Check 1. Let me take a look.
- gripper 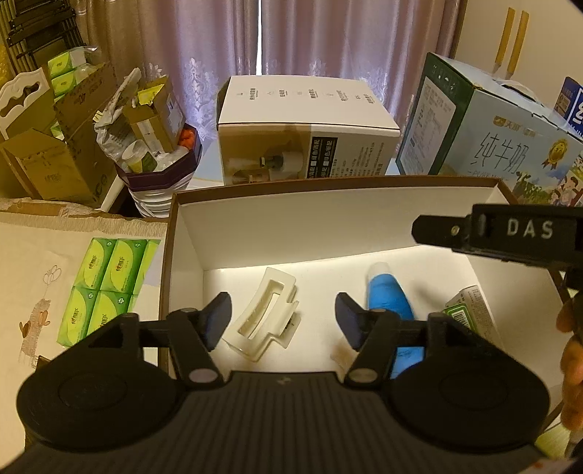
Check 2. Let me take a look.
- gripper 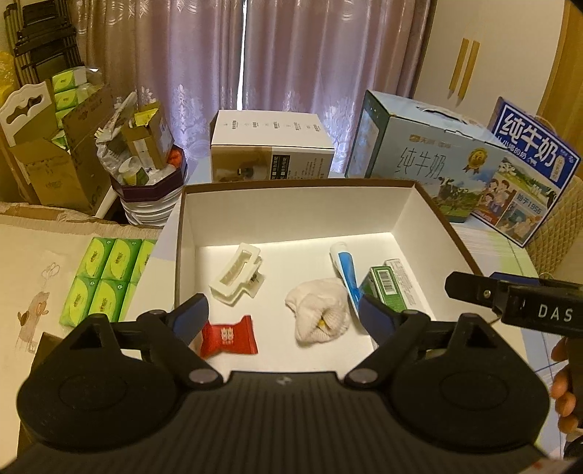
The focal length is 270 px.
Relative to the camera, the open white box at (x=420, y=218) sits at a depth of three hundred eighty-eight millimetres.
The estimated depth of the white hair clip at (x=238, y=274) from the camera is three hundred fifty-six millimetres.
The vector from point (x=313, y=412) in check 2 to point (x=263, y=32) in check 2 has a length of one thousand three hundred forty-seven millimetres.
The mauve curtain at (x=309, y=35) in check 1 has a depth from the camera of nine hundred sixteen millimetres.
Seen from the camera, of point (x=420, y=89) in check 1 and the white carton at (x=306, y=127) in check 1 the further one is point (x=420, y=89) in check 1.
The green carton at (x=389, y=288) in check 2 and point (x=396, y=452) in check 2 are three hundred two millimetres apart.
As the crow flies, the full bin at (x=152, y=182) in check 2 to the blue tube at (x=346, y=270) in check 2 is seven hundred fifty millimetres.
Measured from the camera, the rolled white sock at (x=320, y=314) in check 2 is two hundred ninety-four millimetres away.
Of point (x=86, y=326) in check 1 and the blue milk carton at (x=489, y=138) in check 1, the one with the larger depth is point (x=86, y=326) in check 1.
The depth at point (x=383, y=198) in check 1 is two hundred thirty-six millimetres.
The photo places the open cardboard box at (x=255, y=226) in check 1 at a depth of two hundred thirty-eight millimetres.
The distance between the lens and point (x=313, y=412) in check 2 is fifty millimetres.
